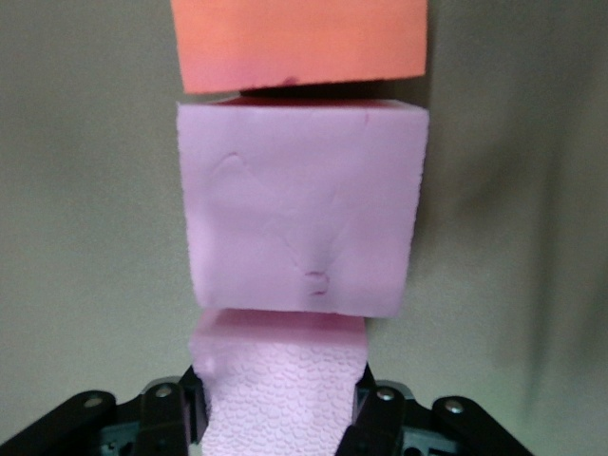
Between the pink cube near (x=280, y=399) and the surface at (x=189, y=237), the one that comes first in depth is the surface at (x=189, y=237).
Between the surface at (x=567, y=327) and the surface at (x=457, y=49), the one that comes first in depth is the surface at (x=457, y=49).
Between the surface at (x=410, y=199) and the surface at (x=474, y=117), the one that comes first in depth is the surface at (x=410, y=199).
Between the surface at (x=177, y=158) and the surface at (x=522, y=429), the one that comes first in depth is the surface at (x=177, y=158).
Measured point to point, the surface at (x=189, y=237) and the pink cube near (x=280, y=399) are 66 mm apart.
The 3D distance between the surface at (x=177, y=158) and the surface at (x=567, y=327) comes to 199 mm.
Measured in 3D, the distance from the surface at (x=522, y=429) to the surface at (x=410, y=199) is 186 mm.
